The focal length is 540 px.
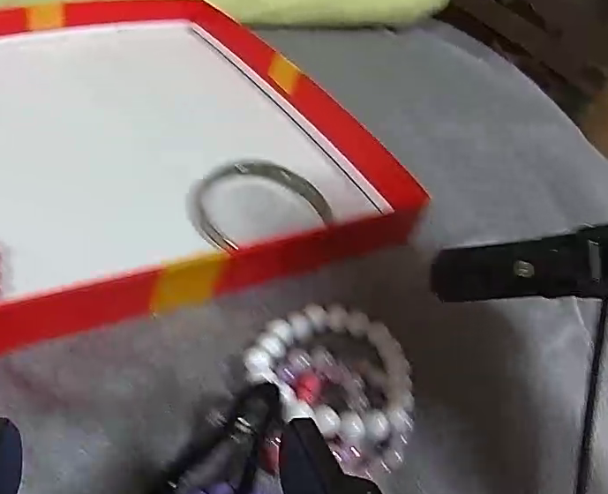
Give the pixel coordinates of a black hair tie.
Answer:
(209, 480)

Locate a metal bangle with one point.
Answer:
[262, 202]

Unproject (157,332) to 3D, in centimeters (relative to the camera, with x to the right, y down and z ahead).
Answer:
(-5.5, 3.2, 19.7)

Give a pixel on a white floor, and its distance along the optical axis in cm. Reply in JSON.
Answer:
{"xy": [59, 127], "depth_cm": 26.8}

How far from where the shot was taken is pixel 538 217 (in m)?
0.36

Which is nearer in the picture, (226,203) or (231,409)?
(231,409)

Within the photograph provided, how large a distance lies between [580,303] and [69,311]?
28.2cm

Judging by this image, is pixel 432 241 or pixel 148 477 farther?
pixel 432 241

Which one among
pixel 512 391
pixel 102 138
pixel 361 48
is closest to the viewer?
pixel 512 391

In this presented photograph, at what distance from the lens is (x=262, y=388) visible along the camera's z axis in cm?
17.5

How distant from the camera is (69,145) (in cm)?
25.8

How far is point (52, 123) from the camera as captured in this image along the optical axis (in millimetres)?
268

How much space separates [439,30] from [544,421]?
1.665 ft

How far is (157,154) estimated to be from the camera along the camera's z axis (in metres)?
0.27

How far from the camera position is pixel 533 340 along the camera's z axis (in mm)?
262

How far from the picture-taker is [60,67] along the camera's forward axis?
31.5 centimetres

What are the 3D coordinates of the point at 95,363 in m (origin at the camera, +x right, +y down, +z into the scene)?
(-0.073, 0.041, 0.179)

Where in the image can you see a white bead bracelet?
(328,374)

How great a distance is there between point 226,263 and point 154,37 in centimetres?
25.6

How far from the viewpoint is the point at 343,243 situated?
24.2 cm

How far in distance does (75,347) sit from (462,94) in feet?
1.39
